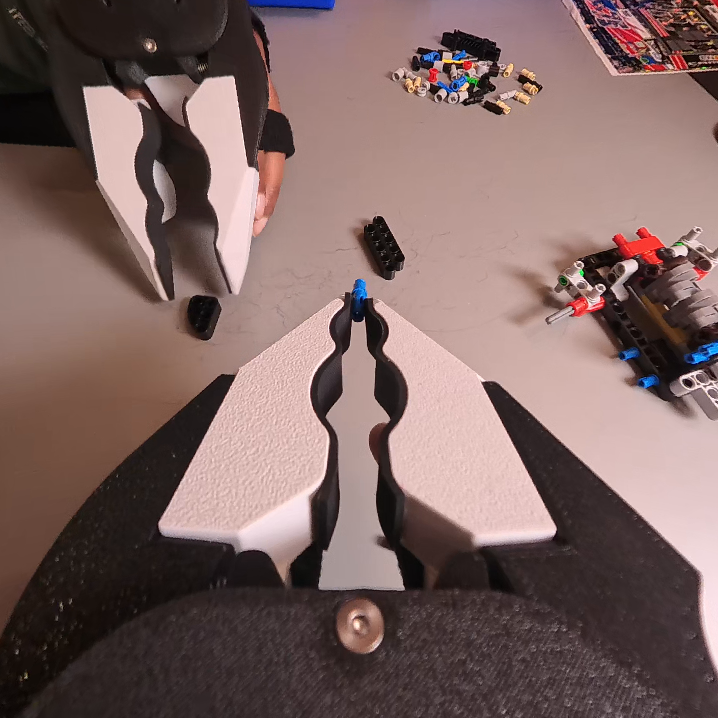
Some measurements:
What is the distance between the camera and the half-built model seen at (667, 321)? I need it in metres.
I'd estimate 0.211 metres.

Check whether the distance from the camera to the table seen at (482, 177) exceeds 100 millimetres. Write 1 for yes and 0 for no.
1

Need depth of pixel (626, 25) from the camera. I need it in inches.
Maybe 14.7 inches.

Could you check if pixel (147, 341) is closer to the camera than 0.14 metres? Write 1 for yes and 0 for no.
0

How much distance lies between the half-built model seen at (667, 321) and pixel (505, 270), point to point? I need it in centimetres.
The distance is about 8.6 centimetres.

